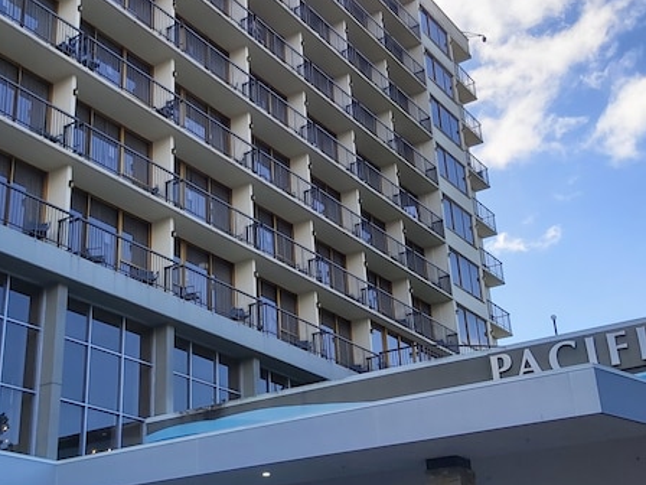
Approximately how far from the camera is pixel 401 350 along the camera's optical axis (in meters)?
34.7

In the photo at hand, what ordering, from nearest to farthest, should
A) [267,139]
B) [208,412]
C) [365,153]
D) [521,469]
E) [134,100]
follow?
[521,469]
[208,412]
[134,100]
[267,139]
[365,153]

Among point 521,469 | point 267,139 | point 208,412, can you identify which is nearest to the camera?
point 521,469

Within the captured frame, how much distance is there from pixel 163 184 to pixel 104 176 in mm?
2622

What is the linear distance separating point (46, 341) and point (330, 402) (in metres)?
6.66

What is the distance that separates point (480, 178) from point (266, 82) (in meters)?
18.1

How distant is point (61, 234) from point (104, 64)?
643 centimetres

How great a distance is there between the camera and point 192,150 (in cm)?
2669

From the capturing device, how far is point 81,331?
2140cm

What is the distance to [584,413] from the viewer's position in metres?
12.5

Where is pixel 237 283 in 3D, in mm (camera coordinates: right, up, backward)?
(-2676, -1282, -27531)

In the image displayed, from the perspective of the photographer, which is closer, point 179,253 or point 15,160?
point 15,160

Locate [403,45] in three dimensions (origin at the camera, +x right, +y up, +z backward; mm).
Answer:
(3836, 9570, -44232)

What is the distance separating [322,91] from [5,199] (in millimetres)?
17023

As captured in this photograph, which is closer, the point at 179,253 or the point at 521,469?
the point at 521,469

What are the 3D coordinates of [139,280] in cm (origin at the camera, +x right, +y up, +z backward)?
(-480, -100, -2285)

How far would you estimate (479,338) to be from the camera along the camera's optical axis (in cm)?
4164

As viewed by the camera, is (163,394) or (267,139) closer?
(163,394)

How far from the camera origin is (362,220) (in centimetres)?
3532

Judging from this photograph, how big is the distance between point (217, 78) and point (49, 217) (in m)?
8.94

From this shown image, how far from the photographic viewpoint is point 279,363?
27411 millimetres

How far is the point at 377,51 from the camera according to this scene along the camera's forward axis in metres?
40.4

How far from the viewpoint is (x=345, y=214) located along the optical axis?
34.5 meters
